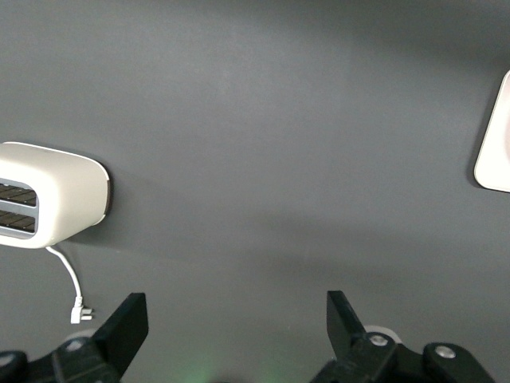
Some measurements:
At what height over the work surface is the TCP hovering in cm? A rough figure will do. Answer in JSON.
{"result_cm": 44}
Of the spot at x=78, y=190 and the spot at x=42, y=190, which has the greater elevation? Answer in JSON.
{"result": "spot at x=42, y=190"}
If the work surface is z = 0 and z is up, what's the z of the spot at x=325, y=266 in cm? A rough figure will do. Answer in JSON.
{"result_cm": 0}
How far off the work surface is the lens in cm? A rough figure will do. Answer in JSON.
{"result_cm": 58}
